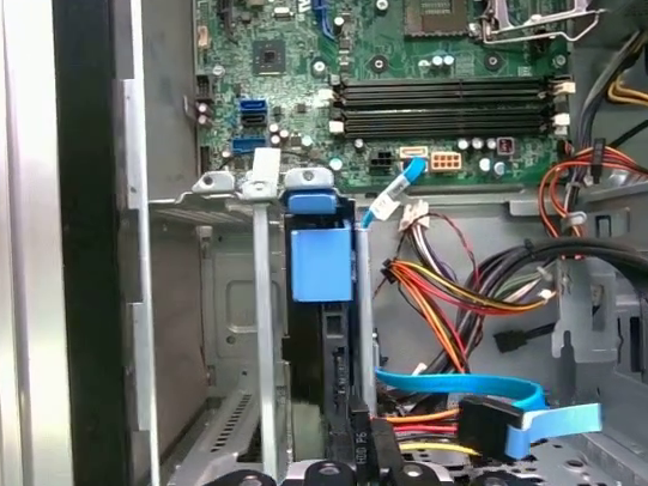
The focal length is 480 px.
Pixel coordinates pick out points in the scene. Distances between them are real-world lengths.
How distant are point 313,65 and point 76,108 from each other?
0.187 metres

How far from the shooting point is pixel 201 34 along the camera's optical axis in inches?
12.21

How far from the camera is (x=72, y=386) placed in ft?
0.509

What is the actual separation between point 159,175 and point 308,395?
144mm

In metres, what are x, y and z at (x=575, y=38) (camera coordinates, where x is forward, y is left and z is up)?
(0.290, -0.155, 0.125)

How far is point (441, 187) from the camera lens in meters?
0.318

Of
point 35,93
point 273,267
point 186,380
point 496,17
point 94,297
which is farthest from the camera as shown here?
point 35,93

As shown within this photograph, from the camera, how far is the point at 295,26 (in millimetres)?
314

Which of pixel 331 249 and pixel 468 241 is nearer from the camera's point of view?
pixel 331 249

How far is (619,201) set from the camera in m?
0.261

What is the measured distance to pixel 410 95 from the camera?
30.6 cm

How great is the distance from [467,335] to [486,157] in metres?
0.121

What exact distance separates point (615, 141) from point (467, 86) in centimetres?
10.9

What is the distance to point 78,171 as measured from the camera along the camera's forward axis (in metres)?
0.157

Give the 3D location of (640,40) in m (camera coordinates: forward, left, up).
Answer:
(0.296, -0.198, 0.127)

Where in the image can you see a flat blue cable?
(460, 389)

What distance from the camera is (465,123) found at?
1.000 ft

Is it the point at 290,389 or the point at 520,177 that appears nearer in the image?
the point at 290,389

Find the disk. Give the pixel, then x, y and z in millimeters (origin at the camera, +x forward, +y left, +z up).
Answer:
(335,358), at (175, -4, -43)
